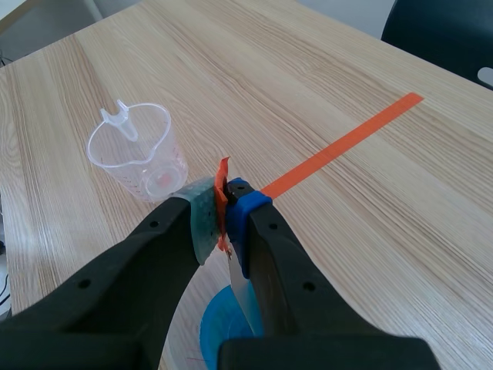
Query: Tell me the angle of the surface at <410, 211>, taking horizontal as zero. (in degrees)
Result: 0
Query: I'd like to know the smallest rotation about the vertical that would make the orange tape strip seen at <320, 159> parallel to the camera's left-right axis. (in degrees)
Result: 32
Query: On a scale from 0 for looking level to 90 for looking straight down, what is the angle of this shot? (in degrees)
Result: 53
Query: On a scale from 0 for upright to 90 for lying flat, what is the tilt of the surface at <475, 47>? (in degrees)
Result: 23
